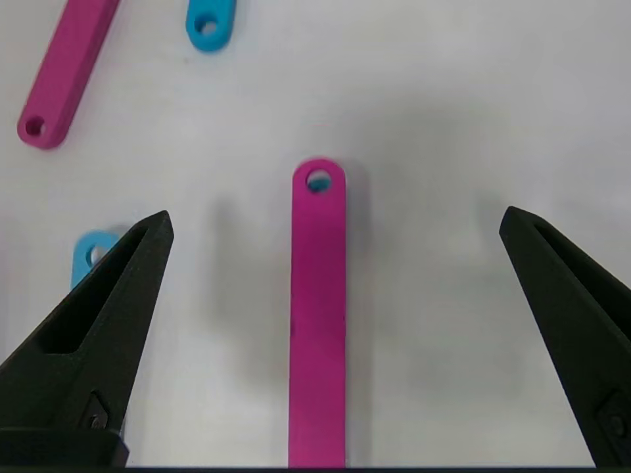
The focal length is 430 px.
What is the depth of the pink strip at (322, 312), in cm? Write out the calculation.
Actual size: about 2.0 cm
Opposite edges: (290, 312), (346, 312)
Apparent size = 346 - 290 = 56 px
Depth = focal length * actual size / apparent size = 430 * 2.0 / 56 = 15.4 cm
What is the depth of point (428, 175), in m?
0.163
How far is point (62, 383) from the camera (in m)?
0.072
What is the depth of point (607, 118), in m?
0.158
